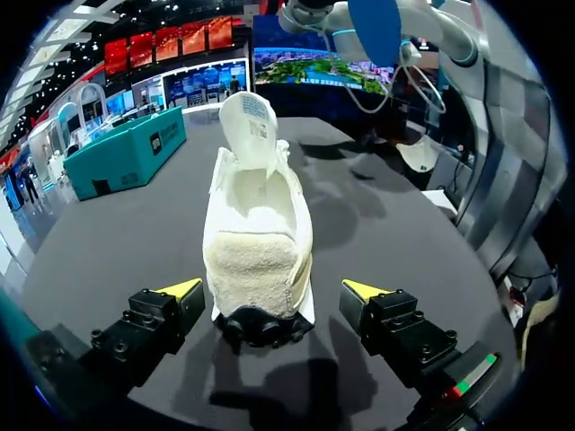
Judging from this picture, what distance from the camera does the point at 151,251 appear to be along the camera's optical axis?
214mm

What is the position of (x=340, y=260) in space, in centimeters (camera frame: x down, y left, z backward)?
(5.4, -6.9, -20.8)

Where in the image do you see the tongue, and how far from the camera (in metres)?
(250, 126), 0.182 metres

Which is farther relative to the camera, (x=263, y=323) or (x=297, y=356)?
(x=297, y=356)

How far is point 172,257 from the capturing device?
8.28 inches

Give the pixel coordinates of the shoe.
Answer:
(259, 233)

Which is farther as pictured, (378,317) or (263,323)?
(263,323)

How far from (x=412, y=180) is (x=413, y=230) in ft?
6.281

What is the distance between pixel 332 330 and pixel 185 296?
0.431ft

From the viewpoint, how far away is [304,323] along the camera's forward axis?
0.455 ft

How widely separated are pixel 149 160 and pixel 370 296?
49.6 centimetres

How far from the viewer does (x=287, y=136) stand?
587 mm

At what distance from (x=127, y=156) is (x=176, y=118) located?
0.291 meters

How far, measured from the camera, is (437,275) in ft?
0.574

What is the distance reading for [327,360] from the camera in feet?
0.404

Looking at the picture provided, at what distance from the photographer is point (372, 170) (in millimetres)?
398

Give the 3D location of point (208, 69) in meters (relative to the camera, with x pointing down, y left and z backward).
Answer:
(-4.964, 2.460, -4.777)

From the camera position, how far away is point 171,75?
4493mm

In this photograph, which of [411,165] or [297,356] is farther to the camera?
[411,165]
